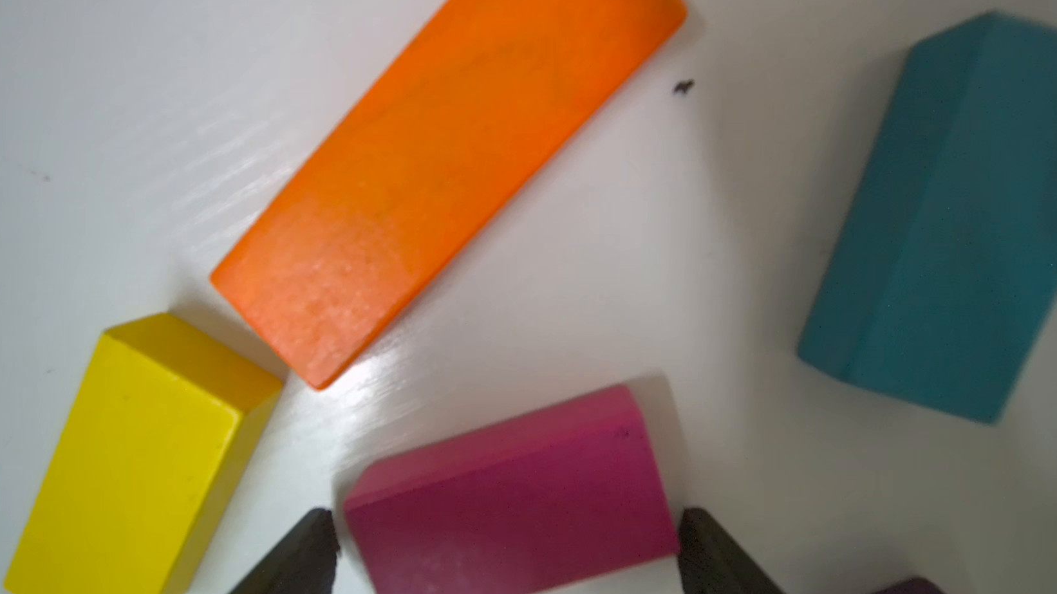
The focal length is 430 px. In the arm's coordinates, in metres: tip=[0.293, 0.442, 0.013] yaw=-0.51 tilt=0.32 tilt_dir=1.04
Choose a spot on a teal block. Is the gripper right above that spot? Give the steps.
Teal block: pixel (992, 159)
Going straight down, the gripper lands at: (499, 543)
Gap right in the picture ≈ 0.081 m
Gap up in the picture ≈ 0.075 m
Picture right, in the arm's axes = (cos(yaw), sin(yaw)) = (cos(-0.51), sin(-0.51)) = (0.873, -0.488)
Picture up, in the arm's axes = (-sin(yaw), cos(yaw)) = (0.488, 0.873)
Move = gap right × picture right + gap up × picture up = 0.081 × (0.873, -0.488) + 0.075 × (0.488, 0.873) = (0.107, 0.026) m
Goal = tip + move = (0.293, 0.442) + (0.107, 0.026) = (0.400, 0.468) m
Length of the move = √(0.107² + 0.026²) = 0.110 m
Lined up (within 0.02 m)? 0.110 ≥ 0.02, so no
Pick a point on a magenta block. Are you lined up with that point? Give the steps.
Magenta block: pixel (528, 504)
Going straight down, the gripper lands at: (499, 543)
Gap right in the picture ≈ 0.005 m
Gap up in the picture ≈ 0.015 m
Picture right, in the arm's axes = (cos(yaw), sin(yaw)) = (cos(-0.51), sin(-0.51)) = (0.873, -0.488)
Picture up, in the arm's axes = (-sin(yaw), cos(yaw)) = (0.488, 0.873)
Move = gap right × picture right + gap up × picture up = 0.005 × (0.873, -0.488) + 0.015 × (0.488, 0.873) = (0.012, 0.011) m
Goal = tip + move = (0.293, 0.442) + (0.012, 0.011) = (0.305, 0.453) m
Length of the move = √(0.012² + 0.011²) = 0.016 m
Lined up (within 0.02 m)? 0.016 < 0.02, so yes
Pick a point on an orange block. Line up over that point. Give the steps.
Orange block: pixel (567, 6)
Going straight down, the gripper lands at: (499, 543)
Gap right in the picture ≈ 0.010 m
Gap up in the picture ≈ 0.097 m
Picture right, in the arm's axes = (cos(yaw), sin(yaw)) = (cos(-0.51), sin(-0.51)) = (0.873, -0.488)
Picture up, in the arm's axes = (-sin(yaw), cos(yaw)) = (0.488, 0.873)
Move = gap right × picture right + gap up × picture up = 0.010 × (0.873, -0.488) + 0.097 × (0.488, 0.873) = (0.056, 0.080) m
Goal = tip + move = (0.293, 0.442) + (0.056, 0.080) = (0.349, 0.522) m
Length of the move = √(0.056² + 0.080²) = 0.098 m
Already lined up (within 0.02 m)? 0.098 ≥ 0.02, so no
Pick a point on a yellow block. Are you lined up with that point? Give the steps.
Yellow block: pixel (176, 403)
Going straight down, the gripper lands at: (499, 543)
Gap right in the picture ≈ -0.061 m
Gap up in the picture ≈ 0.033 m
Picture right, in the arm's axes = (cos(yaw), sin(yaw)) = (cos(-0.51), sin(-0.51)) = (0.873, -0.488)
Picture up, in the arm's axes = (-sin(yaw), cos(yaw)) = (0.488, 0.873)
Move = gap right × picture right + gap up × picture up = -0.061 × (0.873, -0.488) + 0.033 × (0.488, 0.873) = (-0.037, 0.059) m
Goal = tip + move = (0.293, 0.442) + (-0.037, 0.059) = (0.256, 0.501) m
Length of the move = √((-0.037)² + 0.059²) = 0.070 m
Lined up (within 0.02 m)? 0.070 ≥ 0.02, so no
